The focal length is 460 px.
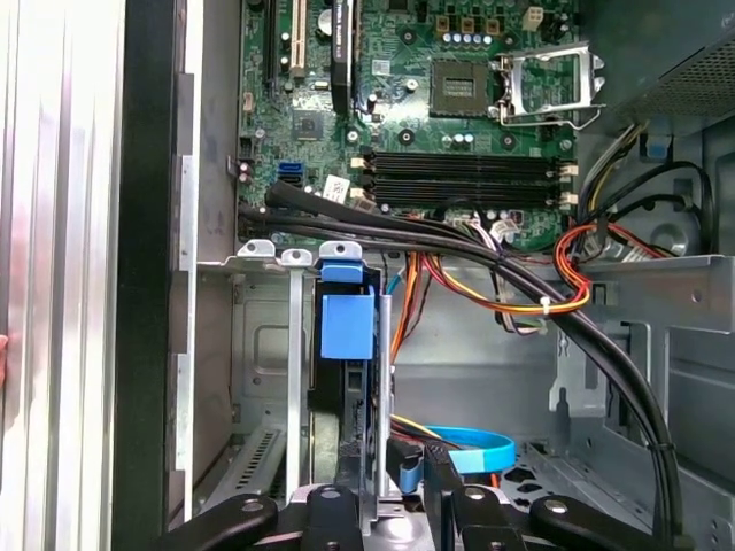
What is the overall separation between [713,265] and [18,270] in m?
0.44

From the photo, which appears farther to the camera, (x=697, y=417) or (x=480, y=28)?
(x=480, y=28)

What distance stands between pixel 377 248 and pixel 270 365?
5.40 inches

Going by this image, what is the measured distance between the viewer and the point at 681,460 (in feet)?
0.73

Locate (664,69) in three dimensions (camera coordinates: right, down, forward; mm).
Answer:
(165, -118, 250)

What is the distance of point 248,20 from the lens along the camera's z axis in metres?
0.33

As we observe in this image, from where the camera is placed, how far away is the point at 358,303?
186 millimetres

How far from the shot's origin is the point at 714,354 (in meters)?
0.20

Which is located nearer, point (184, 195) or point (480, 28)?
point (184, 195)

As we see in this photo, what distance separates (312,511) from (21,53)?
40.3cm

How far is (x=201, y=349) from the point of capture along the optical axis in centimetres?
25.9

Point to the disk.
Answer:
(358, 436)

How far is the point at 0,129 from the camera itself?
1.092ft

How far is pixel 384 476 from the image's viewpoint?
19.5 centimetres

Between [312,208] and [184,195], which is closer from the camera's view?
[184,195]

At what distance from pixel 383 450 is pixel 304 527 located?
9.7 cm

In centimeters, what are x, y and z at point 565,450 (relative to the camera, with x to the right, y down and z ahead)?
(14.7, 12.7, 33.6)

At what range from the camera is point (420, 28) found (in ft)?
1.09
